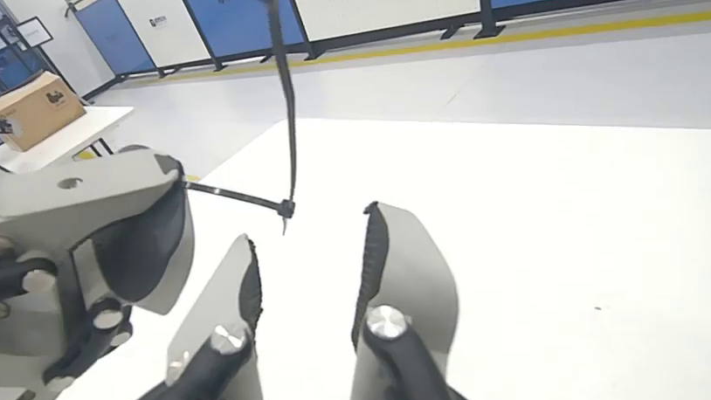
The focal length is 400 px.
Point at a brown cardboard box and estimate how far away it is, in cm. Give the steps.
Position in the image: (40, 106)
Endpoints: (19, 87), (49, 135)
Span in the image = sqrt((49 - 19)**2 + (135 - 87)**2) = 57 px
True span ~ 20.4 cm
Distance = focal length * true span / span in the image = 400 * 20.4 / 57 = 143.2 cm
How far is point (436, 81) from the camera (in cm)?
200.6
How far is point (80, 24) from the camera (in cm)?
466.0
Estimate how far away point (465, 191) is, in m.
0.398
